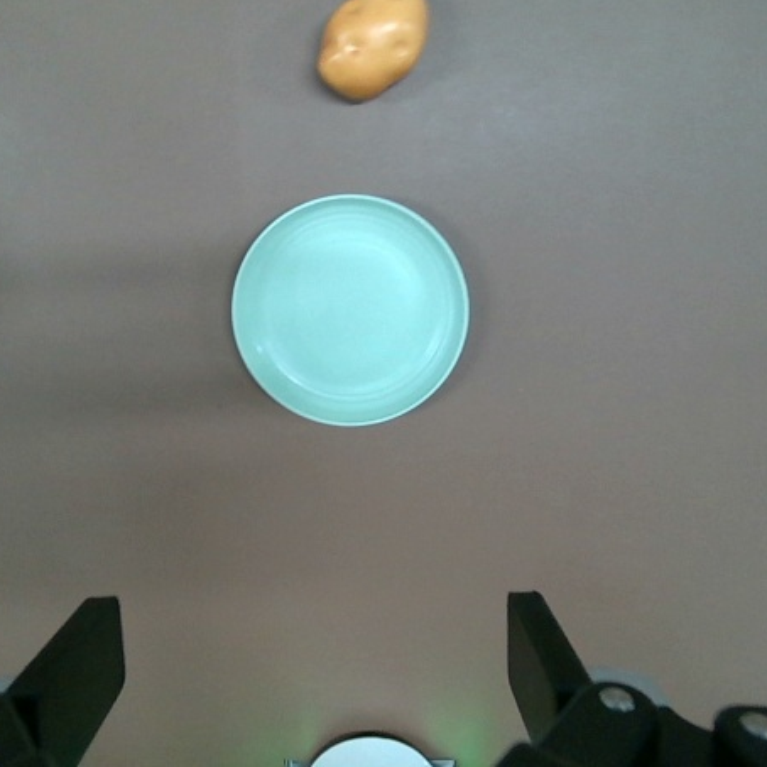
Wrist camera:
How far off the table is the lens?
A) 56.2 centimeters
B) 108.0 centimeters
A

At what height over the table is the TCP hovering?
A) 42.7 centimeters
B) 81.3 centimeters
A

